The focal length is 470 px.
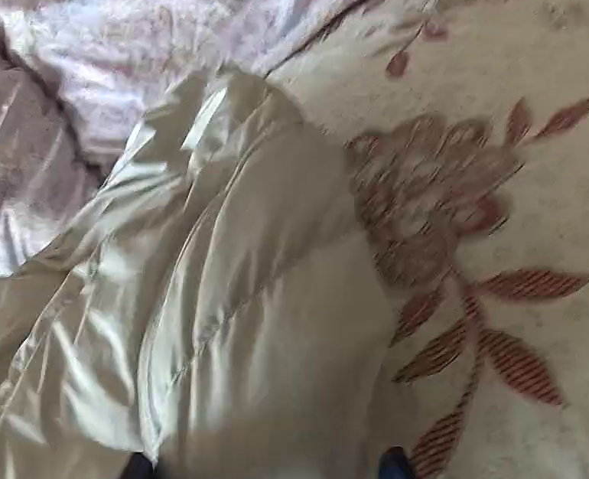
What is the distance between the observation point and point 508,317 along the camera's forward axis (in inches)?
5.74

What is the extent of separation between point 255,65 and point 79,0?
203 mm

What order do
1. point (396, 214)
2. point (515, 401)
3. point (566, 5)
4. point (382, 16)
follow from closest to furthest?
point (515, 401)
point (396, 214)
point (566, 5)
point (382, 16)

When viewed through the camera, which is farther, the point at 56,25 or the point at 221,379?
the point at 56,25

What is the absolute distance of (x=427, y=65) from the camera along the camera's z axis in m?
0.280

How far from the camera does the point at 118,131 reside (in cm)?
47.8

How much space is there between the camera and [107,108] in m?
0.471

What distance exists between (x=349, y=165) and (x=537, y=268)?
13.0cm

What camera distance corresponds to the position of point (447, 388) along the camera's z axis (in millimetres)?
143

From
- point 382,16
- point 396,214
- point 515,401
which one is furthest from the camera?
point 382,16

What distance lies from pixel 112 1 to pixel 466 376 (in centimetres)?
46.6

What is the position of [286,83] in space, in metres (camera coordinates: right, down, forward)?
(-0.006, -0.137, 0.395)

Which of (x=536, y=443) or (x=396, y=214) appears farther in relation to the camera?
(x=396, y=214)

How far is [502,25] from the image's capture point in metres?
0.264

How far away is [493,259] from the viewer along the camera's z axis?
0.540 ft

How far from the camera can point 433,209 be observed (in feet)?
0.650

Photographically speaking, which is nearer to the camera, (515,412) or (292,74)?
(515,412)

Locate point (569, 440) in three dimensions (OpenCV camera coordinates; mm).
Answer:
(80, 52, 108)

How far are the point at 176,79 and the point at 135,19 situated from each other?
81 mm

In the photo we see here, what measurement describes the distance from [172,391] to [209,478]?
0.023m

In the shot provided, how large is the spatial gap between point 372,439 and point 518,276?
77mm

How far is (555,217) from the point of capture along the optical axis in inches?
6.24

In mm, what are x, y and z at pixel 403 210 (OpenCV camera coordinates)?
(49, -14, 210)
